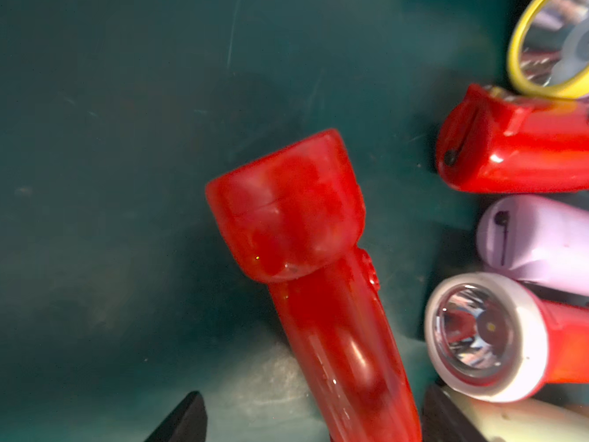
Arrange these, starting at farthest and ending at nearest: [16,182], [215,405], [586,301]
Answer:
[586,301] → [215,405] → [16,182]

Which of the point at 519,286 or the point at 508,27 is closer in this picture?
the point at 519,286

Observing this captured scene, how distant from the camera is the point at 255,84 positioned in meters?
0.115

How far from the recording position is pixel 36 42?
9.9 centimetres

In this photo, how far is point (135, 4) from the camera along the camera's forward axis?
0.104m

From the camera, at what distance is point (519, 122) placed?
0.320ft

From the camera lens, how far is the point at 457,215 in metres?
0.143

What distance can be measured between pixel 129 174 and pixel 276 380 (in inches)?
3.86

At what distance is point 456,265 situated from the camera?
0.479 ft

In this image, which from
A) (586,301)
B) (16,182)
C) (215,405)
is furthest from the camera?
(586,301)

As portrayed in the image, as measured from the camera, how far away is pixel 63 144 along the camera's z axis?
0.340 ft

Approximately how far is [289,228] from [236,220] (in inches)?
0.53

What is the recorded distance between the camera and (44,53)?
0.100 metres

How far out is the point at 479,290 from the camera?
11.8cm

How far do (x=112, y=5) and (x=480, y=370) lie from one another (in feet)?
0.599

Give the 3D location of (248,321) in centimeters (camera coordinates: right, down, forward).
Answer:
(-1.9, 3.9, 12.4)

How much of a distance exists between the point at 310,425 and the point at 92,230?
0.119 m

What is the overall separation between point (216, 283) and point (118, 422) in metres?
0.061

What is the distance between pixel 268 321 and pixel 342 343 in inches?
1.96

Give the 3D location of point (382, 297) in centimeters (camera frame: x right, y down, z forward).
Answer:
(4.2, 3.4, 13.8)

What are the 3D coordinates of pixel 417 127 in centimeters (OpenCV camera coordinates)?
(5.7, -4.0, 13.2)

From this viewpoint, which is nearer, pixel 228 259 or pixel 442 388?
pixel 228 259
